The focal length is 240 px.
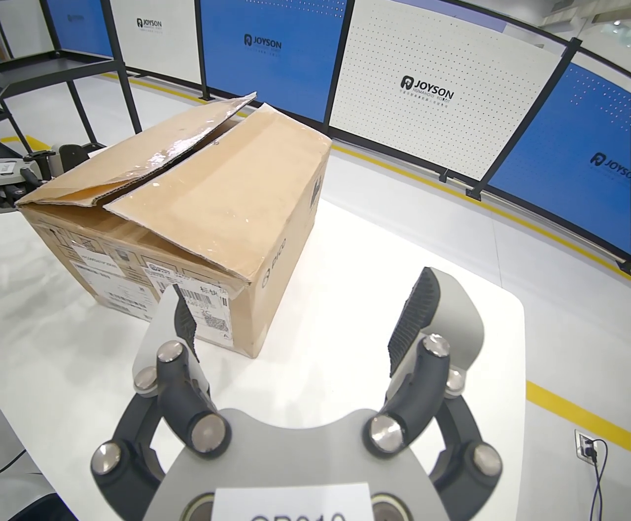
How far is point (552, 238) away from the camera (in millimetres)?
1767

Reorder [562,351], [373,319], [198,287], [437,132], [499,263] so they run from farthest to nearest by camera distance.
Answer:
[437,132] > [499,263] > [562,351] > [373,319] > [198,287]

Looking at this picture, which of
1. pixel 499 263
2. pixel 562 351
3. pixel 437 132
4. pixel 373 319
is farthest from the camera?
pixel 437 132

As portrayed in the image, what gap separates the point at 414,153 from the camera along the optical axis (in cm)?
208.2

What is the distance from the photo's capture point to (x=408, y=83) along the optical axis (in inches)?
69.22

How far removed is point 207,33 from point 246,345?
9.891 ft

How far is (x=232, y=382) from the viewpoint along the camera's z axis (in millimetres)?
287

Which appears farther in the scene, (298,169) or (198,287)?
(298,169)

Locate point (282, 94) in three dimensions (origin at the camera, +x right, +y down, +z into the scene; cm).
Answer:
(-24.3, -164.1, 222.6)

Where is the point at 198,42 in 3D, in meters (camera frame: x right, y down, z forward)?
(-1.060, -2.181, 2.153)

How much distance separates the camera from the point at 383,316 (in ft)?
1.241

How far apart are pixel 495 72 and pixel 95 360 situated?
96.75 inches

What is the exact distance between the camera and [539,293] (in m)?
1.346

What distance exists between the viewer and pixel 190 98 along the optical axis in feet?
7.931

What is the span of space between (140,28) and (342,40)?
2.154 metres

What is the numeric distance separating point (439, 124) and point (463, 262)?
1.220m

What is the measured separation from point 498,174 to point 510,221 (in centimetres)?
41.8

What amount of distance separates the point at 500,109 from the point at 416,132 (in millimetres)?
608

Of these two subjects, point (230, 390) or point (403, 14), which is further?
point (403, 14)

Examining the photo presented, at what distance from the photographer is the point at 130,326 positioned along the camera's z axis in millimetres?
309

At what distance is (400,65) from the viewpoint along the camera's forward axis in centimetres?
170.5

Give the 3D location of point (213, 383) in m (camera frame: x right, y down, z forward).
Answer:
(-0.112, 0.140, 0.284)
